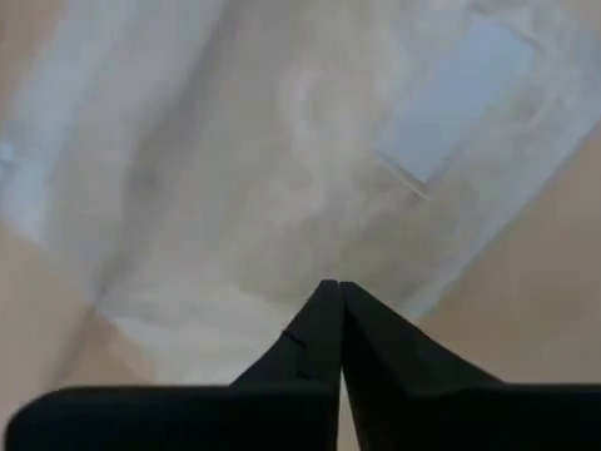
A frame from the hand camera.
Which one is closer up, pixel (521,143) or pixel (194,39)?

pixel (521,143)

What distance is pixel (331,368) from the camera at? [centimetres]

6.1

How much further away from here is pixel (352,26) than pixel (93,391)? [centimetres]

8.8

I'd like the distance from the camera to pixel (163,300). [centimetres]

14.3

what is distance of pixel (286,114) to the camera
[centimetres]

12.9

